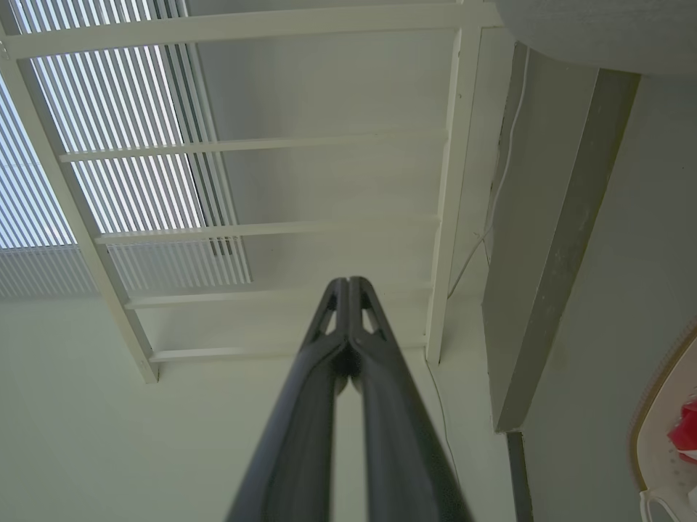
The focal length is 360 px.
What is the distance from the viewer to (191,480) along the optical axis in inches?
36.97

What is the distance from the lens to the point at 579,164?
23.79 inches

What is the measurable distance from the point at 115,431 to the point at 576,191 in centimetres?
126.8

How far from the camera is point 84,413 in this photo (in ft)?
3.229

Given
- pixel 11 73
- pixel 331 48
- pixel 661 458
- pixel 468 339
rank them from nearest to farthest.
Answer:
pixel 661 458
pixel 11 73
pixel 331 48
pixel 468 339

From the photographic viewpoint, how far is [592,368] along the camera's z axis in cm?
68.7

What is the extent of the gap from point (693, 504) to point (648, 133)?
19.14 inches

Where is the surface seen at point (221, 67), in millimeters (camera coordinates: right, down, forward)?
(-291, -446, 796)

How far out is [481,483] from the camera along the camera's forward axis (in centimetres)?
97.0

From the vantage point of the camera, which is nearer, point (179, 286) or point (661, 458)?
point (661, 458)

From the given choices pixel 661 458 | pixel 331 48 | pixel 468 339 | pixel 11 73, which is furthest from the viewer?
pixel 468 339

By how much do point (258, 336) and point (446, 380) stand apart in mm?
557

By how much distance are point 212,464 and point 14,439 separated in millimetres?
597

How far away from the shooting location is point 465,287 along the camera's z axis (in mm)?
1073

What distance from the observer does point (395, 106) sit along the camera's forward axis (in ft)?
2.886

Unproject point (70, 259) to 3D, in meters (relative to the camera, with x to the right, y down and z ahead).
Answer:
(-0.858, -0.005, 1.053)

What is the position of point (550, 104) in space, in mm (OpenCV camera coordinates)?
(378, -292, 662)

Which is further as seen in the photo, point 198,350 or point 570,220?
point 198,350

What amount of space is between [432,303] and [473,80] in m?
0.518

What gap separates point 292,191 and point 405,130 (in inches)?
15.60

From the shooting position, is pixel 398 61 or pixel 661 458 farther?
pixel 398 61

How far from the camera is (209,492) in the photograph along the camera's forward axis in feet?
3.058

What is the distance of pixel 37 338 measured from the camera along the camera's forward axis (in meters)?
1.048
